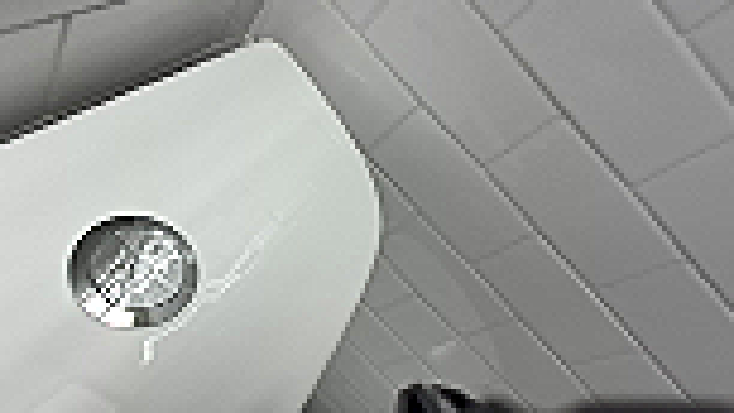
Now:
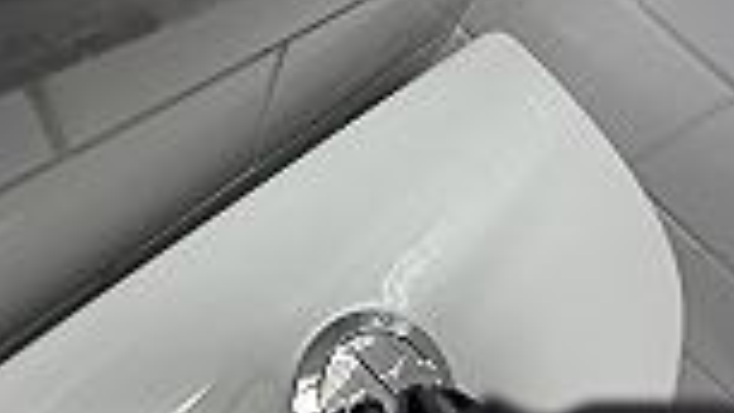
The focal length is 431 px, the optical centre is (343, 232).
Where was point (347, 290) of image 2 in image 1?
[120, 203]
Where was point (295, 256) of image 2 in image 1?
[77, 176]
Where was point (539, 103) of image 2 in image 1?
[294, 96]
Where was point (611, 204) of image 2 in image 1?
[337, 169]
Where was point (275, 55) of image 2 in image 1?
[60, 24]
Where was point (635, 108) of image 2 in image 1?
[366, 109]
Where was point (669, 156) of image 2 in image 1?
[389, 145]
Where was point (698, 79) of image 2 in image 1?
[397, 92]
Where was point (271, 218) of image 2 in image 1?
[58, 148]
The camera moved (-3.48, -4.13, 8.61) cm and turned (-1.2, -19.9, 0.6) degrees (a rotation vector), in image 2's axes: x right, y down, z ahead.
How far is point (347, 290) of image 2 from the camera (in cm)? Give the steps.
Same point in image 1: (120, 203)
Lens distortion: small
Corrected for the turn = (120, 203) rotated by (1.2, 19.9, -0.6) degrees = (286, 199)
Shift in y = 199 − 290 = -91 px
Pixels from centre = 199 − 232 = -33 px
Depth = (focal length × move down − pixels from centre × move ahead) ÷ shift = (431 × (-4.13) − (-33) × 8.61) ÷ (-91) = (-1780.03 − (-284.13)) ÷ (-91) = -1495.9 ÷ (-91) = 16.4 cm
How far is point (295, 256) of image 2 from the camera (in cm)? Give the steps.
Same point in image 1: (77, 176)
Lens distortion: small
Corrected for the turn = (77, 176) rotated by (1.2, 19.9, -0.6) degrees = (252, 176)
Shift in y = 176 − 256 = -80 px
Pixels from centre = 176 − 232 = -56 px
Depth = (focal length × move down − pixels from centre × move ahead) ÷ shift = (431 × (-4.13) − (-56) × 8.61) ÷ (-80) = (-1780.03 − (-482.16)) ÷ (-80) = -1297.87 ÷ (-80) = 16.2 cm
